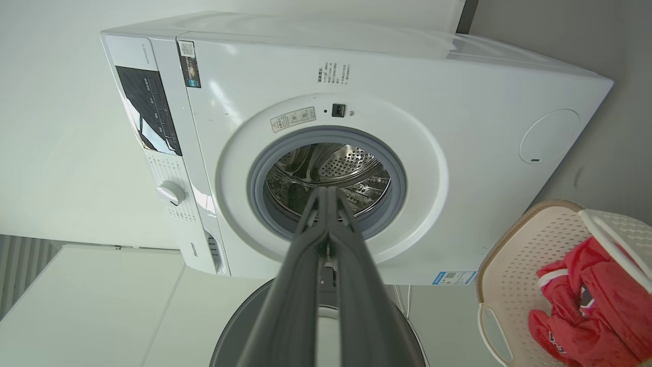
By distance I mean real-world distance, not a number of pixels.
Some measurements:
Please estimate how far the point at (111, 211) lies from the point at (107, 150). Tell me briefly.

Best guess: 16.9 inches.

Tell me which of the point at (148, 136) and the point at (218, 298) sits nearer to the lens. Tell me briefly.

The closer one is the point at (148, 136).

Please report the distance between the lens and the point at (74, 158). Tell me briefly.

I'd say 45.7 inches.

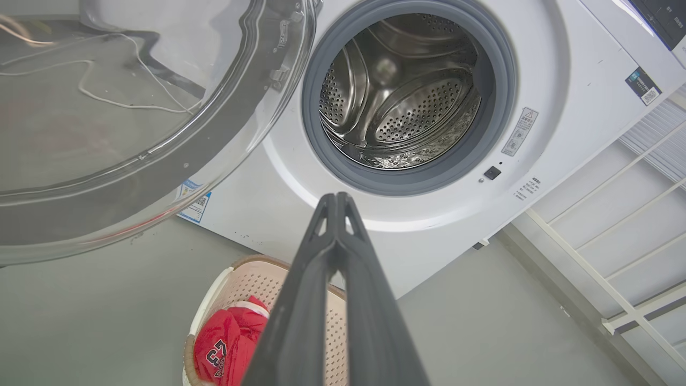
Please estimate how far the point at (542, 183) lies from the point at (243, 297). Tell me briefly.

Best guess: 24.2 inches.

Tell me which of the point at (513, 95) and the point at (243, 297) sits nearer to the lens. Tell me briefly.

The closer one is the point at (513, 95).

Please report the distance between the lens and the point at (577, 281). Tell me briefly.

I'd say 64.0 inches.

